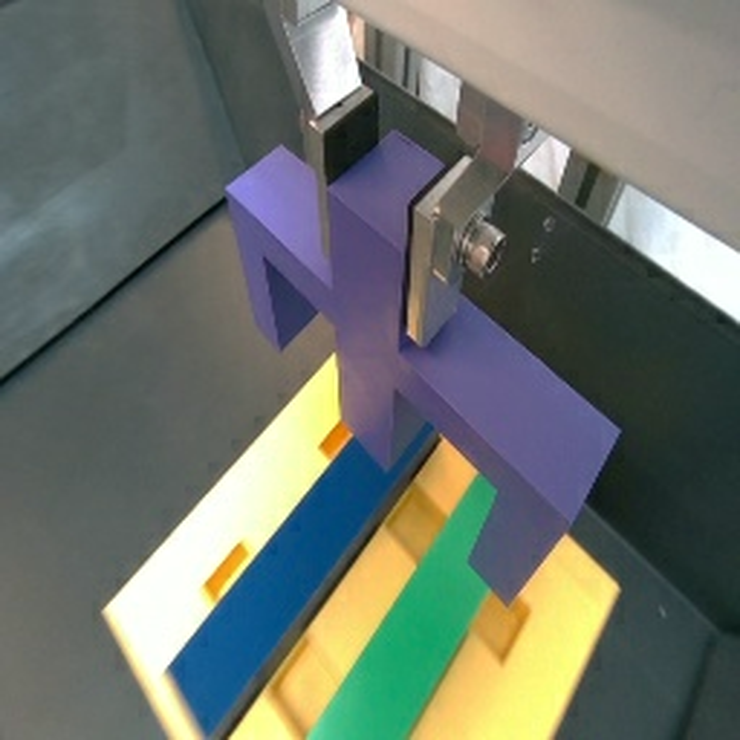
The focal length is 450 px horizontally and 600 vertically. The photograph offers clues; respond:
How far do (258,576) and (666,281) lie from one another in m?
0.272

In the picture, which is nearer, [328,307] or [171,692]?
[328,307]

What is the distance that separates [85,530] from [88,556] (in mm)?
17

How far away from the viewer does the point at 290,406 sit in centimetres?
33.9

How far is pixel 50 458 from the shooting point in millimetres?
379

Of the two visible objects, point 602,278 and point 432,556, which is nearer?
point 432,556

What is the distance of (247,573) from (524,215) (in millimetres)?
252

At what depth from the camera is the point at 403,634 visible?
249mm

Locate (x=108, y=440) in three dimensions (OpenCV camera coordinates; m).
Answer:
(-0.219, 0.046, 0.386)

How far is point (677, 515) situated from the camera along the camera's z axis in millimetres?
315

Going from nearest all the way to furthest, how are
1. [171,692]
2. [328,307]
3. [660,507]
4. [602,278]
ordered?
[328,307] → [171,692] → [602,278] → [660,507]

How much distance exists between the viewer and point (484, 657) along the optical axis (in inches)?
10.56

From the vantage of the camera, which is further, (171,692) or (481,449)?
(171,692)

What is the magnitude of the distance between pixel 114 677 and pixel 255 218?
0.275 meters

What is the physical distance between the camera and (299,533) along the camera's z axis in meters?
0.272

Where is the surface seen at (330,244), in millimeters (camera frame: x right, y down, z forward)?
(-10, -32, 152)

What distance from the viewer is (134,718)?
0.986 feet

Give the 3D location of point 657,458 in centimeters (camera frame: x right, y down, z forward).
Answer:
(20.5, 4.6, 31.0)

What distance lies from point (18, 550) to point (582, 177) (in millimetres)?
522

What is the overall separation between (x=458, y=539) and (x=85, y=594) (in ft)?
0.905

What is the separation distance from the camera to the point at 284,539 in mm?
271

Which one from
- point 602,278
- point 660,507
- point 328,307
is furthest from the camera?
point 660,507

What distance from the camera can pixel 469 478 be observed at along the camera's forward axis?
0.316 metres
